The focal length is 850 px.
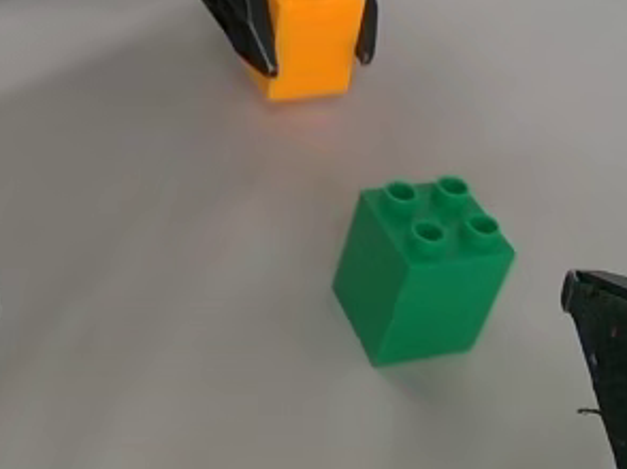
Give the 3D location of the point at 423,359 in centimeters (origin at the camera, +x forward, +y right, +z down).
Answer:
(23.4, 3.0, 3.4)

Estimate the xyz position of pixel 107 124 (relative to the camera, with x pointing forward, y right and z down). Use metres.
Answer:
(0.285, -0.071, -0.038)

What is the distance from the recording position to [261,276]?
246 millimetres

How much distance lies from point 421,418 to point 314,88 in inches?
5.50

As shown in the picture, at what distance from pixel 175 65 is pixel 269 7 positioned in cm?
5.4

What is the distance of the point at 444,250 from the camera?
0.698ft

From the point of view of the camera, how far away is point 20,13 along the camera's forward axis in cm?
33.0

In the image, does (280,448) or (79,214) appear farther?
(79,214)

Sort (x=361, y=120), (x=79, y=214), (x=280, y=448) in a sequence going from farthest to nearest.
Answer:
(x=361, y=120)
(x=79, y=214)
(x=280, y=448)

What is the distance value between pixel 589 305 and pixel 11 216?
0.188m

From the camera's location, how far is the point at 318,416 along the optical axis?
0.695 ft

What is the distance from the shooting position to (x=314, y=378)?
0.222m

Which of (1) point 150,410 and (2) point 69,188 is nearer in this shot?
(1) point 150,410

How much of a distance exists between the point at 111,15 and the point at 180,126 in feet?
0.263

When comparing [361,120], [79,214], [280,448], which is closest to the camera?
[280,448]

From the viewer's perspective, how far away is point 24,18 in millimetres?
327

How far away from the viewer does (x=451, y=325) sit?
228 mm

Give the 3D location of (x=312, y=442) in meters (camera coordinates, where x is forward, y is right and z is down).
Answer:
(0.206, 0.000, 0.050)

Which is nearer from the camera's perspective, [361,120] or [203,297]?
[203,297]

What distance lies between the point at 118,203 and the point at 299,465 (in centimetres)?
10.3

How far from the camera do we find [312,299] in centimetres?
24.3

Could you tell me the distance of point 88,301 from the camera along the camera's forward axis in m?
0.225

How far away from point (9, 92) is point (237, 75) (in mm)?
85
